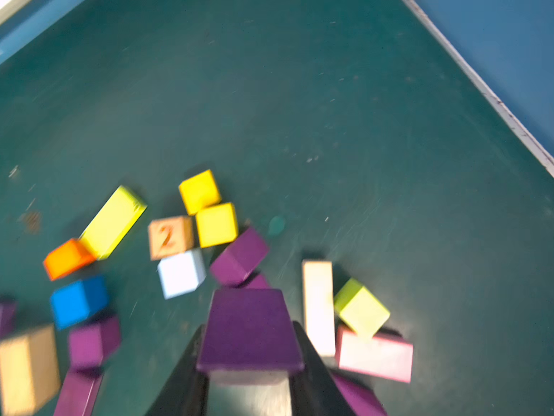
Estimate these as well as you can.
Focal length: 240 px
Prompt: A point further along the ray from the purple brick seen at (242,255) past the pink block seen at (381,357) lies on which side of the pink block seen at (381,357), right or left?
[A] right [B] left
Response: A

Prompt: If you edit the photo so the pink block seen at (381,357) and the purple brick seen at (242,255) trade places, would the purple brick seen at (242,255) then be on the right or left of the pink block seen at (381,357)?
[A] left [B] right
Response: B

